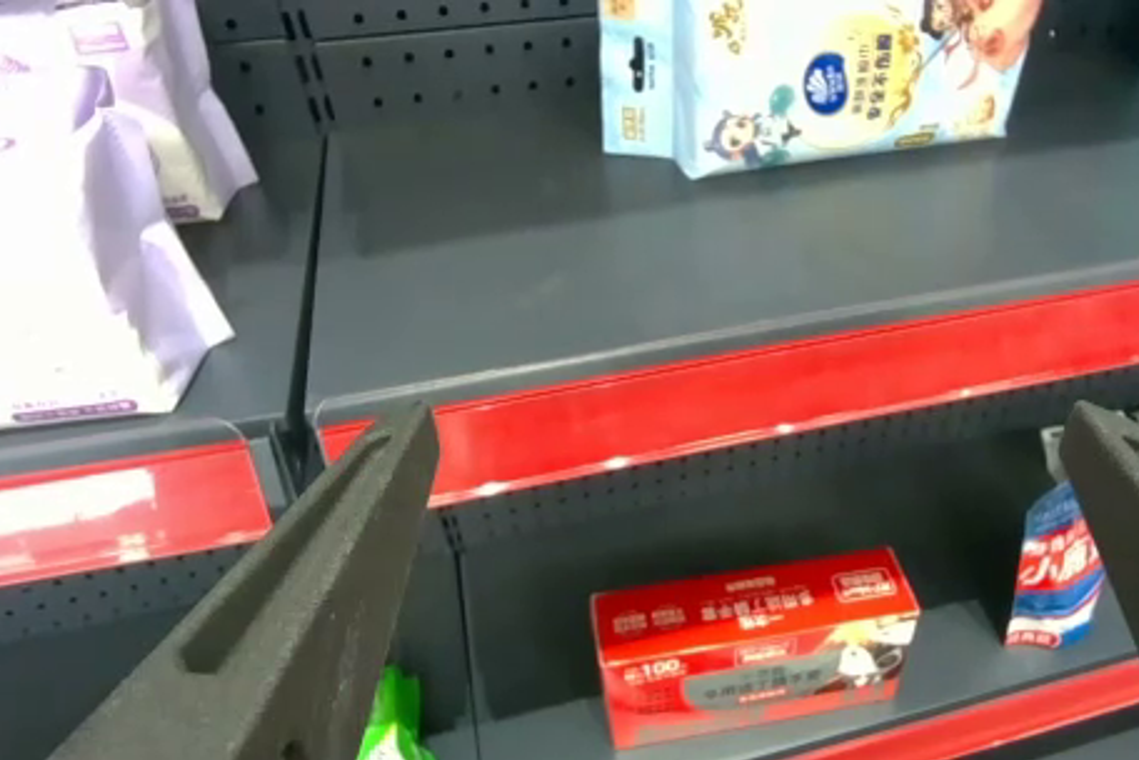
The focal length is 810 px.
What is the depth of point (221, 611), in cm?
8.7
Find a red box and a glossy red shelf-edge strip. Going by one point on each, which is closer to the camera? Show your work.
Red box: at (775, 641), depth: about 59.6 cm
Glossy red shelf-edge strip: at (36, 526), depth: about 31.2 cm
Comparison: 31.2 < 59.6
Closer to the camera: glossy red shelf-edge strip
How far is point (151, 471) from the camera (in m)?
0.313
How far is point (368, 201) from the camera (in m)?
0.463
